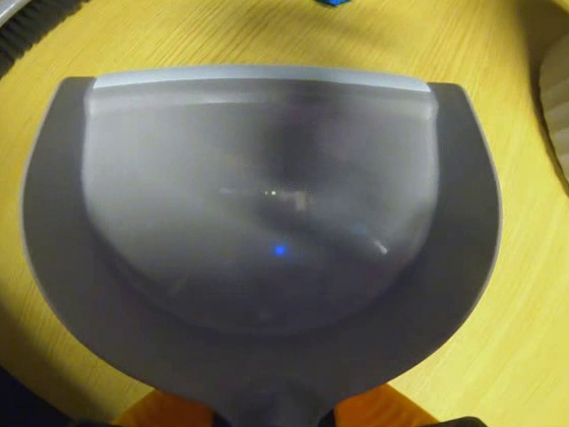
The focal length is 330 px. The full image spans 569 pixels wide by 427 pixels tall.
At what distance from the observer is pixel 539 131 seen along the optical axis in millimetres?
182

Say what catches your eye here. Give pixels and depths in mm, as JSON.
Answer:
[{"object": "dustpan", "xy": [260, 217], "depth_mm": 148}]

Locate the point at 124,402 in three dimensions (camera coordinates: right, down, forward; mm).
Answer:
(-101, 138, 157)

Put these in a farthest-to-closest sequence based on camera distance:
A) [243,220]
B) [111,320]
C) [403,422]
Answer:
1. [243,220]
2. [111,320]
3. [403,422]

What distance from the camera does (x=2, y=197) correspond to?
166mm

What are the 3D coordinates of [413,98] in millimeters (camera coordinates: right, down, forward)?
(69, -69, 153)

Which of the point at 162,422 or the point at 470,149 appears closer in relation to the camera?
the point at 162,422

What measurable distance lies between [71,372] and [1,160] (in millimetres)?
180

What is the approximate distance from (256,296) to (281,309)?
1.3 cm

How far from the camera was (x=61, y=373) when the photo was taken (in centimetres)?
15.7

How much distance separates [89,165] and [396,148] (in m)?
0.153

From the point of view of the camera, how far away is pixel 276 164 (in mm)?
150

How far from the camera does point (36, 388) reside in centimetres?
15.4

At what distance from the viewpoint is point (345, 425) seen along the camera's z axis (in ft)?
0.241

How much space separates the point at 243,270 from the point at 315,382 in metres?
0.065

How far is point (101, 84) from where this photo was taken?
135mm

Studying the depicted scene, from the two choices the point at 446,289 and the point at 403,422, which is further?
the point at 446,289

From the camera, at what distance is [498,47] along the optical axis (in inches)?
7.45
